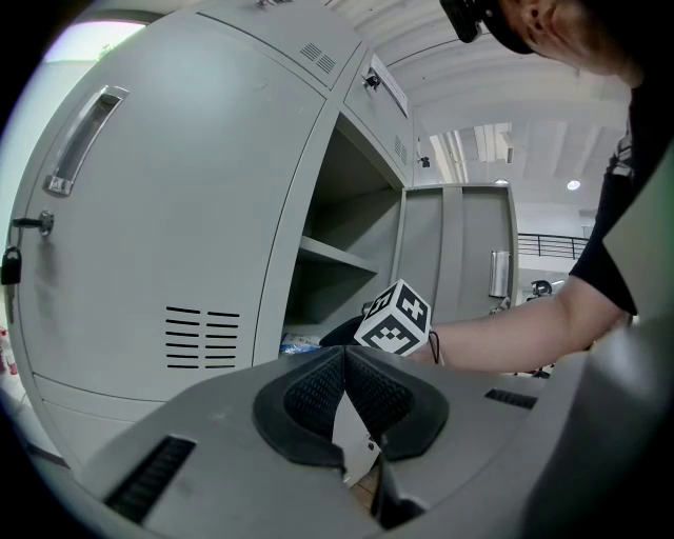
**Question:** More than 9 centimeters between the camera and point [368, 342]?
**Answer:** Yes

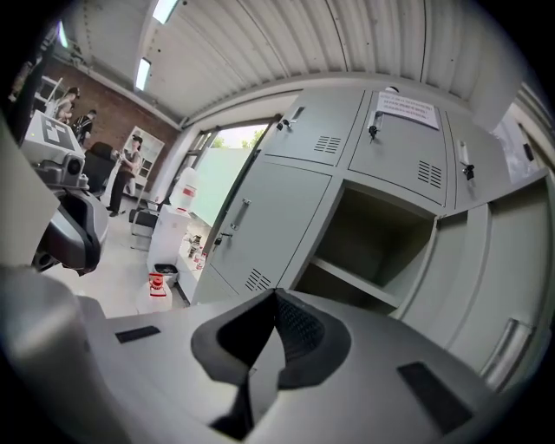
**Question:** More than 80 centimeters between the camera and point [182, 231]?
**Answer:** Yes

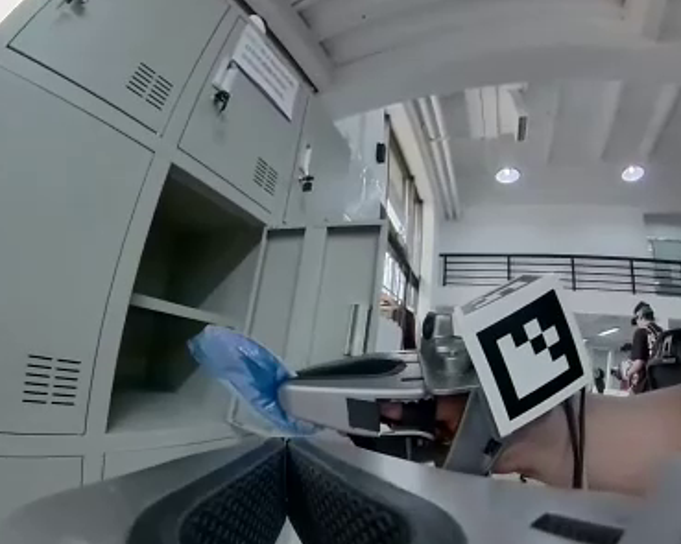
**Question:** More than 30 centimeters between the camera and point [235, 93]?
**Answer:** Yes

